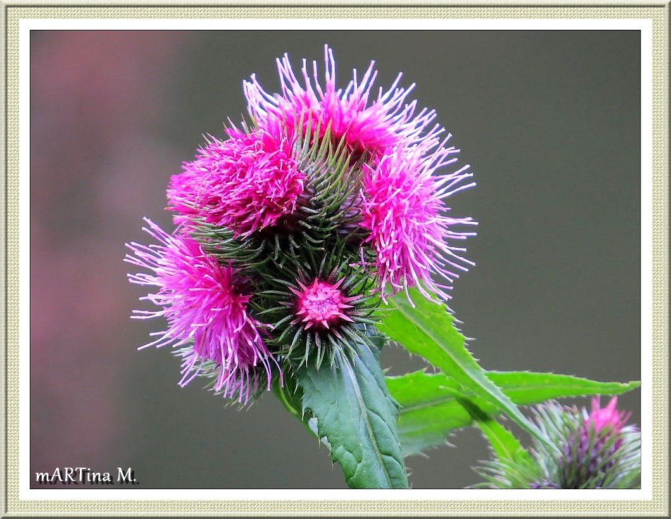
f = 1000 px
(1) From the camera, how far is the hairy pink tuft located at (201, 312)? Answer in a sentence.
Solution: The hairy pink tuft located at (201, 312) appears at a camera distance of 15.2 cm.
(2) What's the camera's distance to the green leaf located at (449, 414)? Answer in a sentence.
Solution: The z-distance from the camera to the green leaf located at (449, 414) is 17.9 cm.
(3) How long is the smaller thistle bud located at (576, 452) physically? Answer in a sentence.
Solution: At full length, the smaller thistle bud located at (576, 452) measures close to 3.1 cm.
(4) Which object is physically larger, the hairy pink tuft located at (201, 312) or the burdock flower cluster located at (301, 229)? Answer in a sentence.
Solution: In the comparison of the burdock flower cluster located at (301, 229) and the hairy pink tuft located at (201, 312), the larger is the burdock flower cluster.
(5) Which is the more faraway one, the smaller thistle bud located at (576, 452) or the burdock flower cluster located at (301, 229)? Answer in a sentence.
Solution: Of the smaller thistle bud located at (576, 452) and the burdock flower cluster located at (301, 229), the more remote from the camera is the smaller thistle bud.
